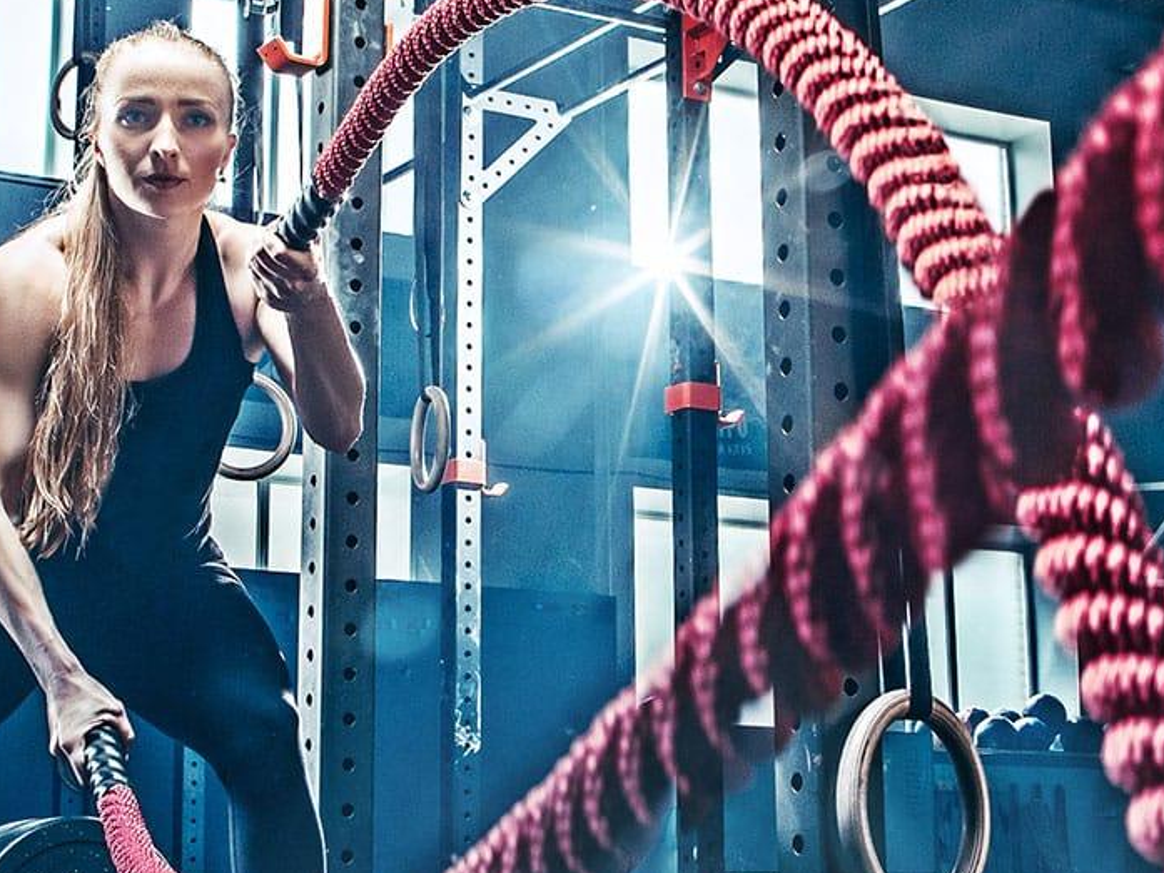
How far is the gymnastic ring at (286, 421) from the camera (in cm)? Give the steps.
Edge pixels: (272, 372), (229, 481)
Physical size: about 15.5 cm
Apparent size = sqrt((272 - 229)^2 + (481 - 372)^2) = 117 px
Focal length: about 2150 px
Distance from the camera = focal length * physical size / apparent size = 2150 * 15.5 / 117 = 284.8 cm
